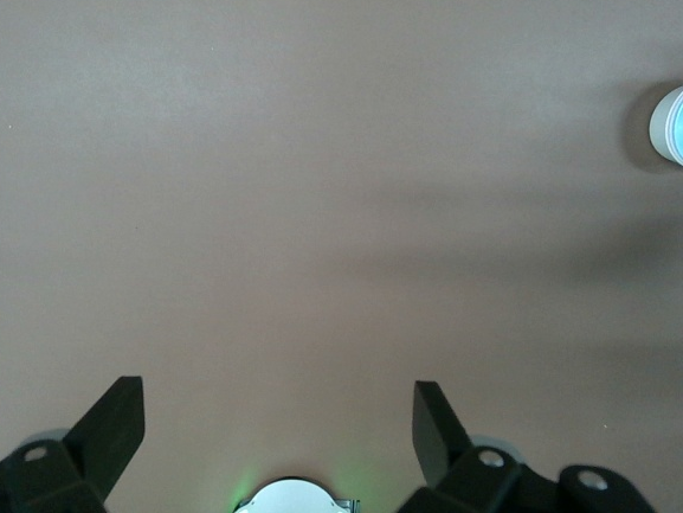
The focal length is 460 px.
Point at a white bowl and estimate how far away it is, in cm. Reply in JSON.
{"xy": [665, 127], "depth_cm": 56.0}
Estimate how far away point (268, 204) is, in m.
0.619
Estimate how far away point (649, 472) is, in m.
0.712
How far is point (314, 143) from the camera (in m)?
0.602
